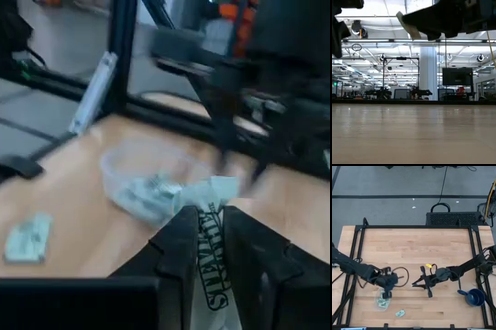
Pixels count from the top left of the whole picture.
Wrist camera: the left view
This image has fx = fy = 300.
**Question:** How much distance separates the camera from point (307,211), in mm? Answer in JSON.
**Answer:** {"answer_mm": 397}

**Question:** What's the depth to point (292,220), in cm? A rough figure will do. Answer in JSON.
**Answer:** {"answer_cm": 37}

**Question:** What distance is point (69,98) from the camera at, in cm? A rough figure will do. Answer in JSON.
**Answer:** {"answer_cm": 59}

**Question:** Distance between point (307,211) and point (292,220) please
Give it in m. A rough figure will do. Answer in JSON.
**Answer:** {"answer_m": 0.04}

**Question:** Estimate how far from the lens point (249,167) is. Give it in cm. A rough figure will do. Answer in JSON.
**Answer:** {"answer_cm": 47}

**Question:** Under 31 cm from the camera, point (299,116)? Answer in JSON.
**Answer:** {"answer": true}

